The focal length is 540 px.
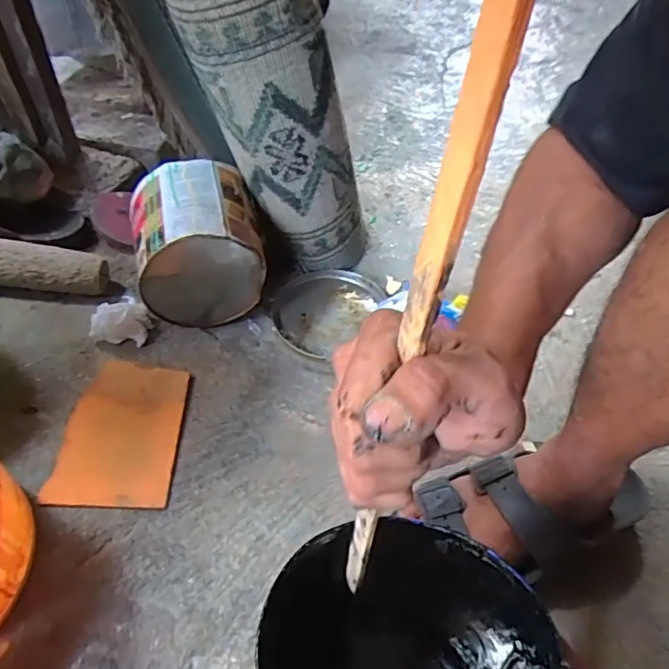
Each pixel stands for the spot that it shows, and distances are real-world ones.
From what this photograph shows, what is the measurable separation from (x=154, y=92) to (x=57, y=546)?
0.586 m

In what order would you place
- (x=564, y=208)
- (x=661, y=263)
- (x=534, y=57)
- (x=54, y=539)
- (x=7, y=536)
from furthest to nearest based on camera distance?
(x=534, y=57) > (x=54, y=539) > (x=7, y=536) > (x=564, y=208) > (x=661, y=263)

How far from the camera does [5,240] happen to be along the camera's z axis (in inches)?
25.50

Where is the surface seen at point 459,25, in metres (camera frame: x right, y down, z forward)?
(0.266, -0.667, 1.209)

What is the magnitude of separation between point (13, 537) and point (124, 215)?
0.494 metres

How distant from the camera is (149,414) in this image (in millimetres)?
554

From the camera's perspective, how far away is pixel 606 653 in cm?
45.0

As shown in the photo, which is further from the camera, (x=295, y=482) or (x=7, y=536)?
(x=295, y=482)

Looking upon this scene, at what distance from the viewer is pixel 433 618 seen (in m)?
0.437

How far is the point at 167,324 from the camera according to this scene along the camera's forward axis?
656mm

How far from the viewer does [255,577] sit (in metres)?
0.451

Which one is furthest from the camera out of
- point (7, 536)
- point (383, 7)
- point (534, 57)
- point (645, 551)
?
point (383, 7)

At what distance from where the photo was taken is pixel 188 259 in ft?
1.993

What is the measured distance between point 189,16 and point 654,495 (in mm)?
639

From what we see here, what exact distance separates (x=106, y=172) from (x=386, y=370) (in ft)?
2.416

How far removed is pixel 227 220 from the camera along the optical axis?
591 mm

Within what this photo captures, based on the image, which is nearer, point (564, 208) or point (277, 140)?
point (564, 208)

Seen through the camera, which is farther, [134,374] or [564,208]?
[134,374]

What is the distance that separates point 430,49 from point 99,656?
1.195 meters

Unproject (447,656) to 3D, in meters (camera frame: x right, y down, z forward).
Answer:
(0.084, 0.243, 0.413)

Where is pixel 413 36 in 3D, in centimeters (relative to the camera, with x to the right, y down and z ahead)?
(16.6, -64.5, 120.0)

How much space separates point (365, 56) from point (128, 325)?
82.6 cm

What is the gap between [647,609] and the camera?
0.478 meters
